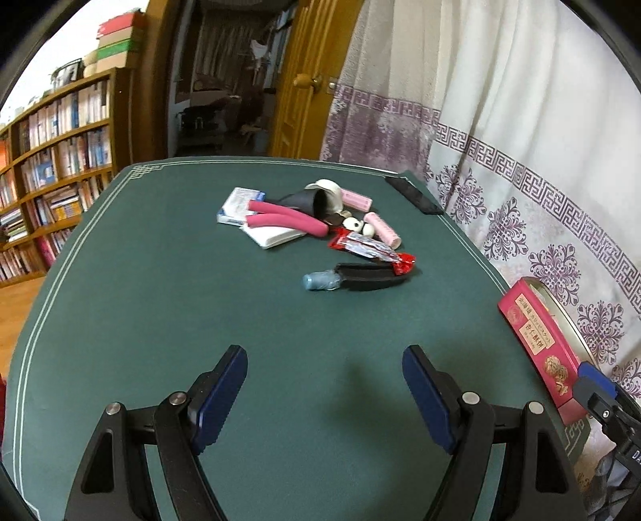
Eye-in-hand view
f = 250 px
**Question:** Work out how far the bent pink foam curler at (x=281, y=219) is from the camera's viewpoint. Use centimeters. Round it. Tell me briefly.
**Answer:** 31 centimetres.

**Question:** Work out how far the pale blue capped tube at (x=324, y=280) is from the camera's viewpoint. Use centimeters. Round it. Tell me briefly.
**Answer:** 27 centimetres.

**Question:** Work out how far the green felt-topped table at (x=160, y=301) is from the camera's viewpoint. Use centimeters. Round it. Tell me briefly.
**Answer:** 21 centimetres.

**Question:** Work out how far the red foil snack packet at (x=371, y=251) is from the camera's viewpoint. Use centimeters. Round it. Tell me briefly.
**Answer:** 31 centimetres.

